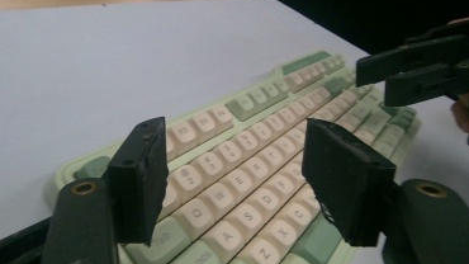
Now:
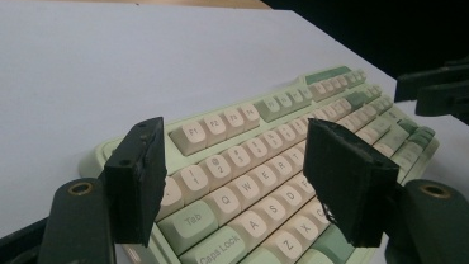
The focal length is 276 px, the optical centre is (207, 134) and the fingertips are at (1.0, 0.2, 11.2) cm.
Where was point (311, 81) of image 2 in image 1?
[287, 72]
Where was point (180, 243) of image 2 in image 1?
out of view
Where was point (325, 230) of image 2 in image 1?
[303, 232]
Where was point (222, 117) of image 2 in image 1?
[191, 123]
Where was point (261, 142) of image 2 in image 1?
[234, 145]
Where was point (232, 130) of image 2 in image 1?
[203, 135]
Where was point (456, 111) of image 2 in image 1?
[425, 97]
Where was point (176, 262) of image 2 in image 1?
out of view
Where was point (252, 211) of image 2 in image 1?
[226, 221]
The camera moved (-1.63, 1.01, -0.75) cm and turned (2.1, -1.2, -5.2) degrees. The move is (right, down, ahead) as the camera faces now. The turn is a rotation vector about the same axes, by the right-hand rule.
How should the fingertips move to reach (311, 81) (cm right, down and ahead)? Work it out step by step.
Match in image 1: (287, 72)
Lens distortion: small
Corrected for the turn = (287, 72) rotated by (-2.1, 1.2, 5.2) degrees = (298, 90)
Shift in x = 298 - 311 = -13 px
Pixels from centre = 298 - 207 = 91 px
Depth = (focal length × move right - pixels from centre × move ahead) / shift = (276 × (-1.63) - 91 × (-0.75)) / (-13) = (-449.88 - (-68.25)) / (-13) = -381.63 / (-13) = 29.4 cm
Right of the camera = (x - centre x) × depth / focal length = (311 - 207) × 29.4 / 276 = 11.1 cm
Down from the camera = (y - centre y) × depth / focal length = (81 - 134) × 29.4 / 276 = -5.6 cm
From the fingertips = (right, down, depth) - fingertips = (11.1, -5.6, 29.4) - (1.0, 0.2, 11.2) = (10.1, -5.8, 18.2) cm
Between the fingers? no
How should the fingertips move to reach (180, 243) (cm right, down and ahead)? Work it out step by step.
Match in image 1: out of view, so can't triangulate
Depth ≈ 12.7 cm
Right of the camera = (x - centre x) × depth / focal length = (180 - 207) × 12.7 / 276 = -1.2 cm
Down from the camera = (y - centre y) × depth / focal length = (243 - 134) × 12.7 / 276 = 5.0 cm
From the fingertips = (right, down, depth) - fingertips = (-1.2, 5.0, 12.7) - (1.0, 0.2, 11.2) = (-2.2, 4.8, 1.5) cm
Between the fingers? no
